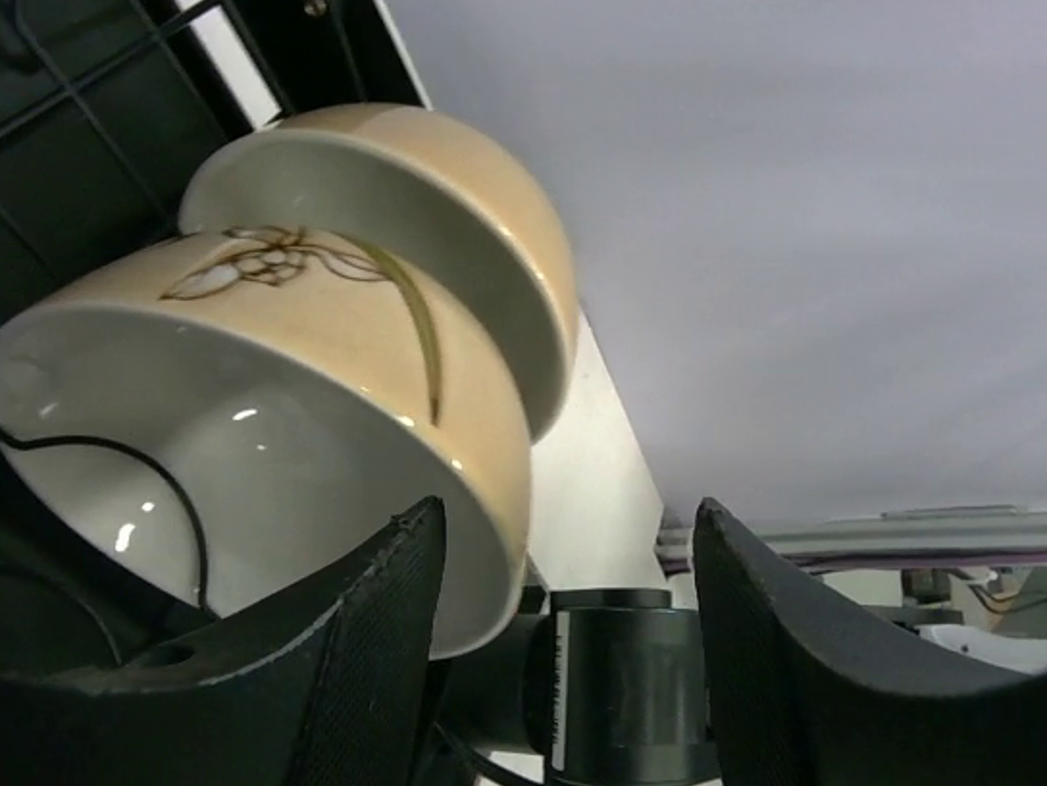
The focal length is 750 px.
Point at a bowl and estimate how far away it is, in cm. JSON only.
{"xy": [401, 178], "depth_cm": 17.6}
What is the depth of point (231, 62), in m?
0.225
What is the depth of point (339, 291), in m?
0.132
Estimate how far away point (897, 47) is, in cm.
39.1
